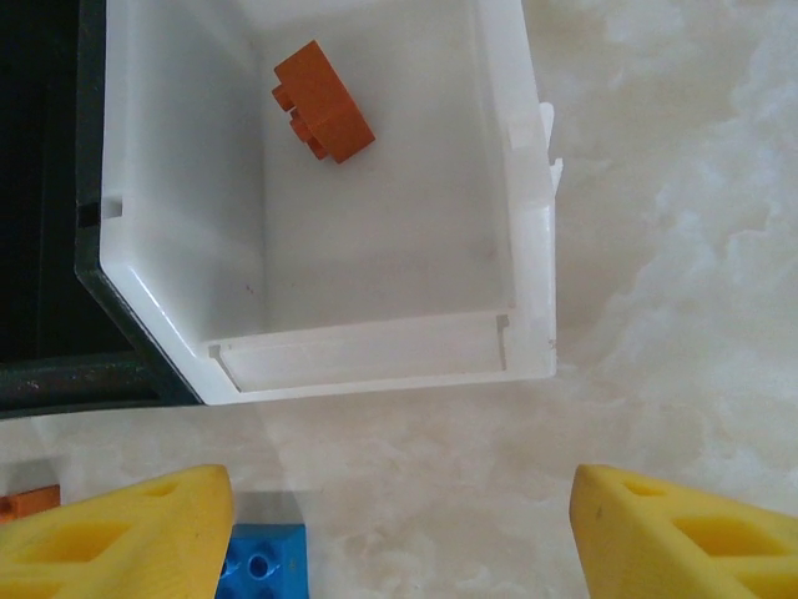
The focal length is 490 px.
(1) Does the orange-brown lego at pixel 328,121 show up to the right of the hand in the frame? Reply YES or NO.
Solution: NO
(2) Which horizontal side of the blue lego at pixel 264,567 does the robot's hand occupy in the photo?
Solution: right
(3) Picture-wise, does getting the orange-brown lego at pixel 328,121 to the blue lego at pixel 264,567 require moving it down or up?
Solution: down
